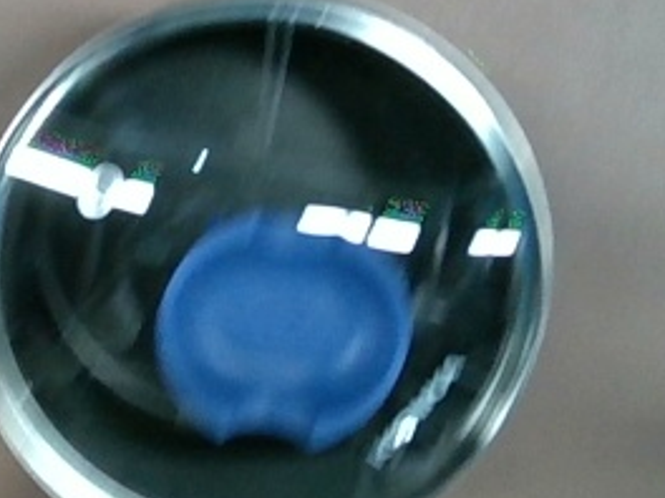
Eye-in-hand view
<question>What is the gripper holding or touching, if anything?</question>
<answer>No gripper fingers can be seen in the photo, so it isn't possible to tell whether it is holding or touching anything.</answer>
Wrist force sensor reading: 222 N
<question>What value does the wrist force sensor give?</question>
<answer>The wrist force sensor reads 222 N.</answer>
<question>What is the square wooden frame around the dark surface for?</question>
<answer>The frame around the dark surface is not square or wooden; it is a round, shiny silver rim.</answer>
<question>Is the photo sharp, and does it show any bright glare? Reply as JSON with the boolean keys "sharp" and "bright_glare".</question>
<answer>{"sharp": false, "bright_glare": true}</answer>
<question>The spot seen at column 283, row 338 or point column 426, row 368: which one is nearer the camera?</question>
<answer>the spot seen at column 283, row 338</answer>
